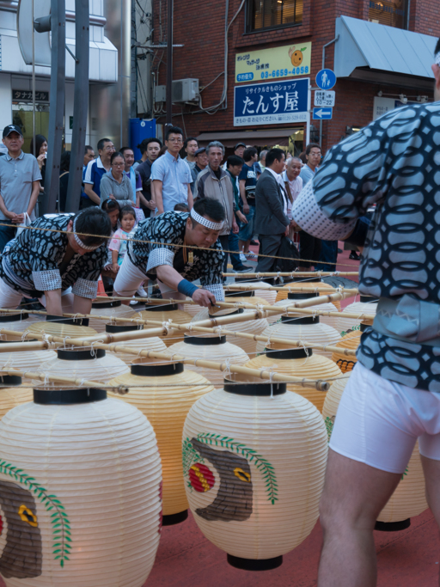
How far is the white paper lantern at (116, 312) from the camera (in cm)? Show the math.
Endpoints: (91, 313), (135, 313)
Physical size ≈ 28.9 cm
Size in the image = 135 − 91 = 44 px
Focal length ≈ 680 px
Depth = focal length × physical size ÷ size in the image = 680 × 28.9 ÷ 44 = 446.6 cm
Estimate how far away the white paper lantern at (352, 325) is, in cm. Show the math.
Endpoints: (340, 333), (377, 298)
Physical size ≈ 34.1 cm
Size in the image = √((377 − 340)² + (333 − 298)²) = 51 px
Depth = focal length × physical size ÷ size in the image = 680 × 34.1 ÷ 51 = 454.7 cm
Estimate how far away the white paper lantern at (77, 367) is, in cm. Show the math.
Endpoints: (50, 359), (127, 371)
Physical size ≈ 32.7 cm
Size in the image = √((127 − 50)² + (371 − 359)²) = 78 px
Depth = focal length × physical size ÷ size in the image = 680 × 32.7 ÷ 78 = 285.1 cm
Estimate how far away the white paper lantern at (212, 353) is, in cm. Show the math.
Endpoints: (170, 345), (221, 387)
Physical size ≈ 31.1 cm
Size in the image = √((221 − 170)² + (387 − 345)²) = 66 px
Depth = focal length × physical size ÷ size in the image = 680 × 31.1 ÷ 66 = 320.4 cm
